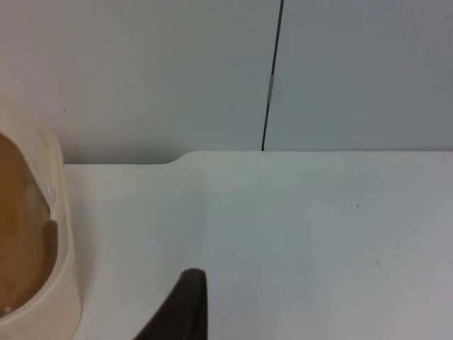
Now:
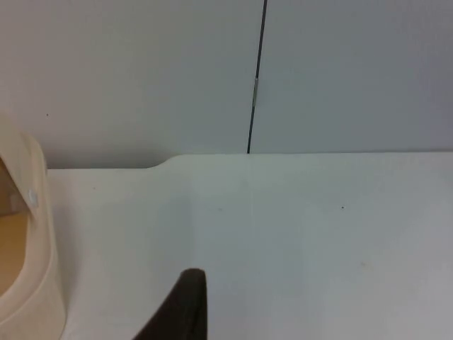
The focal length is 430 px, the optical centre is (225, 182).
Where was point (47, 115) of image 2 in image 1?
[65, 110]
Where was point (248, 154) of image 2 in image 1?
[262, 150]
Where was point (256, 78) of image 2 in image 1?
[272, 75]
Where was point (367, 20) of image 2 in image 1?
[385, 16]
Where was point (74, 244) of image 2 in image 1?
[90, 238]
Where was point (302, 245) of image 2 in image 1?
[316, 243]
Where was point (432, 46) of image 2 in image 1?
[451, 42]
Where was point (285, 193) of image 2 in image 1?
[300, 190]
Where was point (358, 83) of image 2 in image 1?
[375, 79]
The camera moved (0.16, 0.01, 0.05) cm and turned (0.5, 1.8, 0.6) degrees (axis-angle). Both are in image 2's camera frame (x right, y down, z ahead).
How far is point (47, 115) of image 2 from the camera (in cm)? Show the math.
In image 1: (65, 110)
Lens distortion: small
With the camera's turn undone = (65, 110) rotated by (-0.5, -1.8, -0.6) degrees = (49, 115)
Disparity in x = 49 - 47 = 2 px, too small to triangulate
Depth by eye ≈ 60.4 cm
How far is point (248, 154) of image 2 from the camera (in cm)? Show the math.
In image 1: (262, 150)
Lens distortion: small
With the camera's turn undone = (262, 150) rotated by (-0.5, -1.8, -0.6) degrees = (248, 154)
Disparity in x = 248 - 248 = 0 px, too small to triangulate
Depth by eye ≈ 68.3 cm
